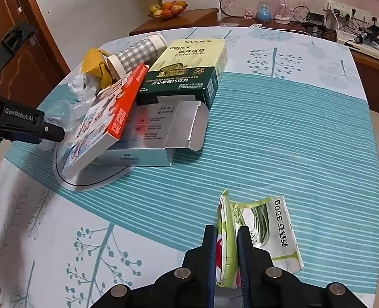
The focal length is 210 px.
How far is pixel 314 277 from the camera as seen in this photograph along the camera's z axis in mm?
102

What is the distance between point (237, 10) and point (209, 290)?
1746mm

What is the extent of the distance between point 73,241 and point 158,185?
0.343ft

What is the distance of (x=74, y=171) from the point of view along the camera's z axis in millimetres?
172

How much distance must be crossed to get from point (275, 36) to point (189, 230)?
1.237ft

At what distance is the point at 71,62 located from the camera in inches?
72.71

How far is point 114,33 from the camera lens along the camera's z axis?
219.6cm

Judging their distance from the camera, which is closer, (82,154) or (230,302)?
(230,302)

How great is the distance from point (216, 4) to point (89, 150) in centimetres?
158.5

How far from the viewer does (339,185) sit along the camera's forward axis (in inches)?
5.35

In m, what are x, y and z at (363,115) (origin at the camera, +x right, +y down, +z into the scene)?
(0.198, -0.054, 0.173)

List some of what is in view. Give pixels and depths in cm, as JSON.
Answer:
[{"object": "teal striped cloth", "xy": [284, 140], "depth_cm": 17.6}, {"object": "opened silver carton", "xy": [163, 126], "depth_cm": 19.0}, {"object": "fruit bowl", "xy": [168, 10], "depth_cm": 113.9}]

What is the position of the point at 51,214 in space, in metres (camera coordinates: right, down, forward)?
(-0.165, 0.062, 0.192)

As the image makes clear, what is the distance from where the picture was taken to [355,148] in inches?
5.99

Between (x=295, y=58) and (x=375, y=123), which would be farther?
(x=375, y=123)

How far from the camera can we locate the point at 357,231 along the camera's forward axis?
10.9 centimetres

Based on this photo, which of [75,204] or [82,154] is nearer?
[82,154]

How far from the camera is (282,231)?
0.346 ft
